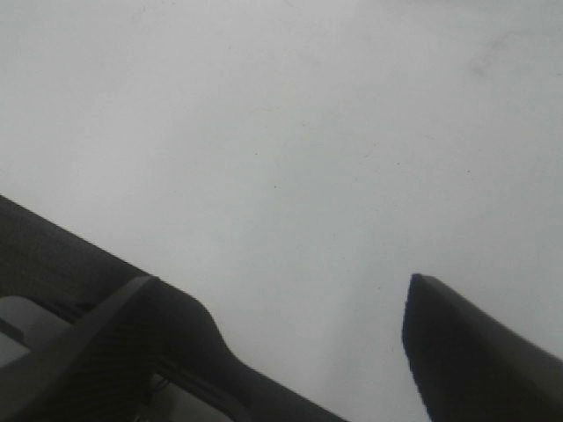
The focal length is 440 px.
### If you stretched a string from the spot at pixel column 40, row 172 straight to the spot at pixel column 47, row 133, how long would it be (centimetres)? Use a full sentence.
In the real scene, the spot at pixel column 40, row 172 and the spot at pixel column 47, row 133 are separated by 3.5 centimetres, point to point.

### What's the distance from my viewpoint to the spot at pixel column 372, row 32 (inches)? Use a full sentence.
The distance between the lens and the spot at pixel column 372, row 32 is 15.0 inches.

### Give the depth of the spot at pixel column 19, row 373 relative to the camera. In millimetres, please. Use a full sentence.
The spot at pixel column 19, row 373 lies at roughly 73 millimetres from the camera.

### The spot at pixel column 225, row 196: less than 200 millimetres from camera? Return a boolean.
False

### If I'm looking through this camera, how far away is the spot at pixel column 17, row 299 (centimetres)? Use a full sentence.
The depth of the spot at pixel column 17, row 299 is 34.6 centimetres.

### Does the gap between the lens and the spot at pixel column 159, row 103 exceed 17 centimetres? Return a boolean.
True

